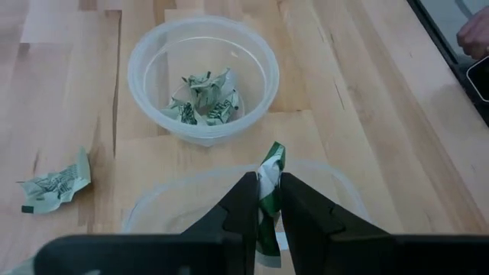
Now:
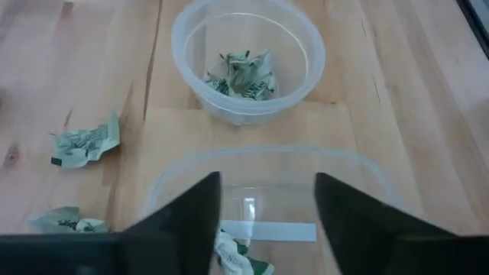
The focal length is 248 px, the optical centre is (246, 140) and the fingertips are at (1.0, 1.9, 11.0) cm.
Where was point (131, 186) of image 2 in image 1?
[108, 222]
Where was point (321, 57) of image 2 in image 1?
[275, 72]
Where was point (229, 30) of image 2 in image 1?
[189, 53]
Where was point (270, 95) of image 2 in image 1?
[235, 112]
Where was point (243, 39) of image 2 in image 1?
[203, 60]
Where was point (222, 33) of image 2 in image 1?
[183, 56]
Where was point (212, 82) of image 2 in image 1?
[177, 107]
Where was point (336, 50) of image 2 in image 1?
[296, 59]
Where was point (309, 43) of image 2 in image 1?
[264, 59]
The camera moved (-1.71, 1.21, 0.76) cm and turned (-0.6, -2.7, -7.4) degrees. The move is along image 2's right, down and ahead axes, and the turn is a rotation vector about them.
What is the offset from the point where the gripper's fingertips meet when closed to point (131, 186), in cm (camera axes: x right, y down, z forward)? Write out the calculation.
Match in image 1: (108, 222)
Lens distortion: small
With the camera's turn undone = (108, 222) rotated by (0.6, 2.7, 7.4) degrees = (114, 200)
Shift in x = 114 - 131 = -17 px
Pixels from centre = 114 - 246 = -132 px
Depth = (focal length * move right - pixels from centre * move ahead) / shift = (248 * (-1.71) - (-132) * 0.76) / (-17) = (-424.08 - (-100.32)) / (-17) = -323.76 / (-17) = 19.0 cm
Right of the camera = (x - centre x) * depth / focal length = (131 - 246) * 19.0 / 248 = -8.8 cm
Down from the camera = (y - centre y) * depth / focal length = (186 - 140) * 19.0 / 248 = 3.5 cm
From the fingertips = (right, down, depth) - fingertips = (-8.8, 3.5, 19.0) - (1.0, 1.9, 11.0) = (-9.8, 1.6, 8.0) cm
Would closing now pinch that exact spot? no
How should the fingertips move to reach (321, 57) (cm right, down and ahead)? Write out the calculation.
Match in image 1: (275, 72)
Lens distortion: small
With the camera's turn undone = (275, 72) rotated by (0.6, 2.7, 7.4) degrees = (296, 74)
Shift in x = 296 - 321 = -25 px
Pixels from centre = 296 - 246 = 50 px
Depth = (focal length * move right - pixels from centre * move ahead) / shift = (248 * (-1.71) - 50 * 0.76) / (-25) = (-424.08 - 38) / (-25) = -462.08 / (-25) = 18.5 cm
Right of the camera = (x - centre x) * depth / focal length = (321 - 246) * 18.5 / 248 = 5.6 cm
Down from the camera = (y - centre y) * depth / focal length = (57 - 140) * 18.5 / 248 = -6.2 cm
From the fingertips = (right, down, depth) - fingertips = (5.6, -6.2, 18.5) - (1.0, 1.9, 11.0) = (4.6, -8.1, 7.5) cm
Would closing now pinch that exact spot? no
